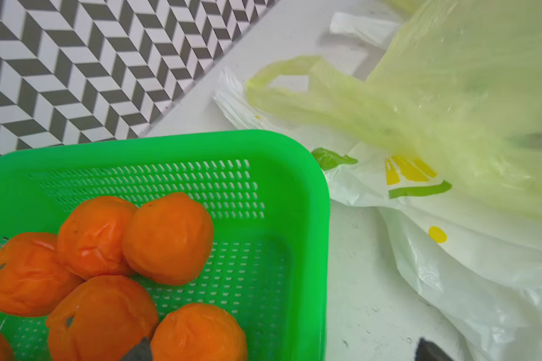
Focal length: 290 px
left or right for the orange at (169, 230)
It's left for the orange at (169, 230).
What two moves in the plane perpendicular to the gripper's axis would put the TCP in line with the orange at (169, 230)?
Move the gripper 3in left and 2in down.
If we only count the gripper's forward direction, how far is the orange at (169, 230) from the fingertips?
5in forward.
